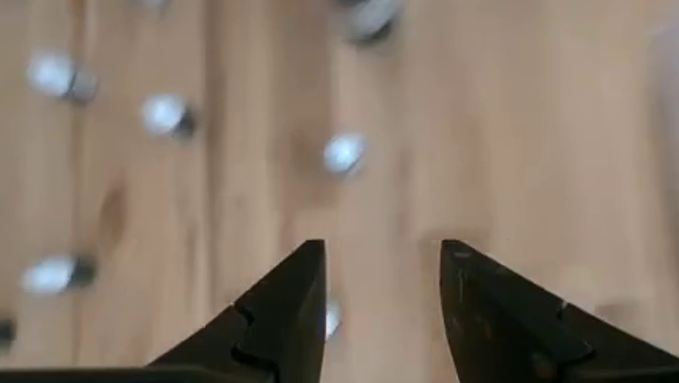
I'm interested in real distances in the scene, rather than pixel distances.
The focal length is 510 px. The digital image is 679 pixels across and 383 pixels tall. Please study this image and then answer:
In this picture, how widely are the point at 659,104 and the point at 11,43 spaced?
43.0 centimetres

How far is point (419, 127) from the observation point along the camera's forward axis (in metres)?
0.30

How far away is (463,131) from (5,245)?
1.027ft

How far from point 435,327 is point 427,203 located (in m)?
0.07

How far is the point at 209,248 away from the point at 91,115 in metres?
0.13

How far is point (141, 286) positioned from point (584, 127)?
0.28m

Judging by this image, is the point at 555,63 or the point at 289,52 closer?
the point at 555,63

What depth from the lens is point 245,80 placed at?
0.33 metres

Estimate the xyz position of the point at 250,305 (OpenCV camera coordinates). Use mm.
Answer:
(-13, 17, 75)

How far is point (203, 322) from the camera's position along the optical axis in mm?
314

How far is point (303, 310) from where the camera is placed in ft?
0.24

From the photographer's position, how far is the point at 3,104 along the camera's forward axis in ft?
1.17

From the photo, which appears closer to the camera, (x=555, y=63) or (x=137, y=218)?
(x=555, y=63)

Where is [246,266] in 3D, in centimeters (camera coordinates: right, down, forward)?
(-5.7, 4.6, 31.3)

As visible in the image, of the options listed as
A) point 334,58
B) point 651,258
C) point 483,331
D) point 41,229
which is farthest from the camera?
point 41,229

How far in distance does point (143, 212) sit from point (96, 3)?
0.510 feet

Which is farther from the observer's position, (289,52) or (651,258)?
(289,52)

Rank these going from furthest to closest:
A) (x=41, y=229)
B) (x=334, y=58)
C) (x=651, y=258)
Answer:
(x=41, y=229), (x=334, y=58), (x=651, y=258)

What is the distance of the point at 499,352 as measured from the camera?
0.08 metres

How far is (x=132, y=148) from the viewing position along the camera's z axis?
33.6 cm

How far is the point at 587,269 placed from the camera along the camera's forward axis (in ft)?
0.92

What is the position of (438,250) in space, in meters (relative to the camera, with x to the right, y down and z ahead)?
(0.057, 0.034, 0.295)

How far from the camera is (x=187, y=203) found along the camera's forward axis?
325 millimetres
